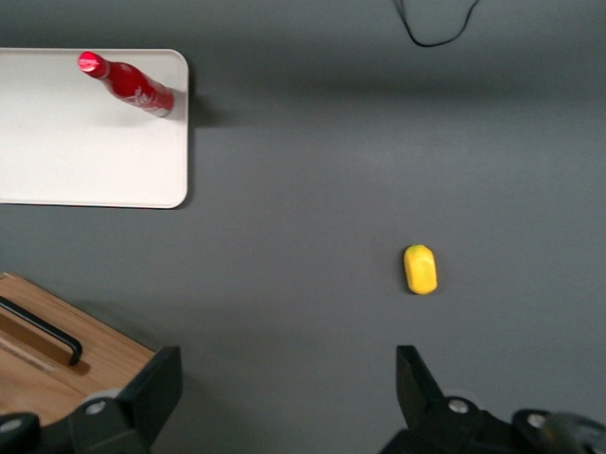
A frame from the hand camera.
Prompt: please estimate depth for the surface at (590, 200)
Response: I'd say 589 millimetres.

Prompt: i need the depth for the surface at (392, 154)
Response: Depth: 602 millimetres.

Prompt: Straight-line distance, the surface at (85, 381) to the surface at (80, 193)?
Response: Estimated: 319 millimetres.

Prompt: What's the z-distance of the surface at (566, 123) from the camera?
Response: About 582 millimetres from the camera.

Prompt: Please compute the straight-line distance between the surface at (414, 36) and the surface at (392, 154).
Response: roughly 192 millimetres

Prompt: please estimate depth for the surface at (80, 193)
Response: Depth: 640 millimetres.

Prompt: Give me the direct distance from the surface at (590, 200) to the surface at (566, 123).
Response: 132 millimetres or so.

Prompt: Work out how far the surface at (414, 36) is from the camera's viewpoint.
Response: Roughly 585 millimetres from the viewpoint.

